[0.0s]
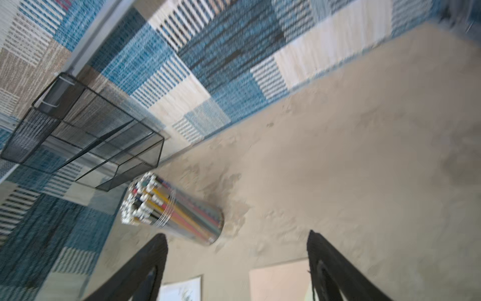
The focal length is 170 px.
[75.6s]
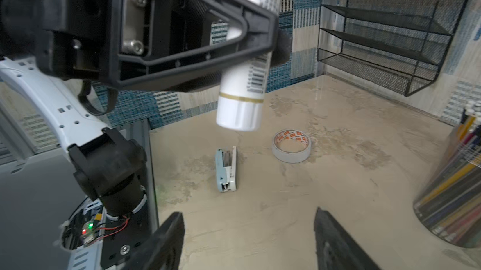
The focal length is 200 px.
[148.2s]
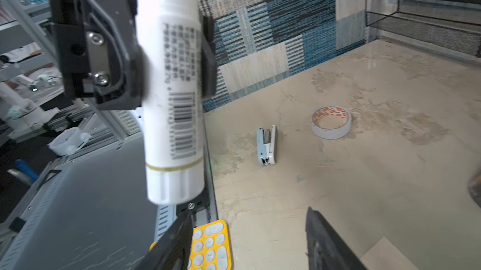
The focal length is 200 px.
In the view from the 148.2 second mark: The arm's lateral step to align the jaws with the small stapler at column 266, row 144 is 1.7 inches to the right.
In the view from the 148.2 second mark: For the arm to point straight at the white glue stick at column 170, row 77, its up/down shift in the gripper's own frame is 2.6 inches up.
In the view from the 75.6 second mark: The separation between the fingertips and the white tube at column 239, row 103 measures 2.2 inches.
